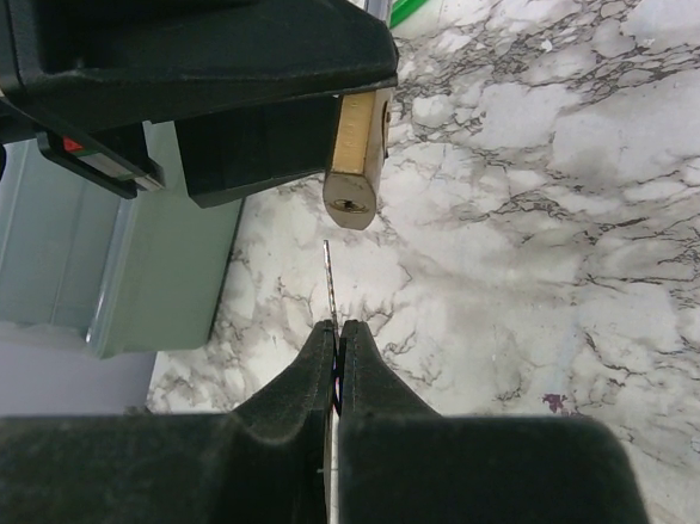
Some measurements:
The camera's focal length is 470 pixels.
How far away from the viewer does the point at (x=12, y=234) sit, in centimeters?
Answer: Close to 38.7 centimeters.
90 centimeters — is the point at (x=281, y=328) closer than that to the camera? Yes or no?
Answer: Yes
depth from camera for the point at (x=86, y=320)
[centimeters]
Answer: The point at (x=86, y=320) sits about 43.6 centimeters away.
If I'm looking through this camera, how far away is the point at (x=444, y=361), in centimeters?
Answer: Estimated at 27.8 centimeters.
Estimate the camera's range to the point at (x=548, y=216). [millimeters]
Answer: It's 245 millimeters away.
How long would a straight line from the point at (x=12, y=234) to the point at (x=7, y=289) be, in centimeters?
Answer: Around 4.7 centimeters, point to point.
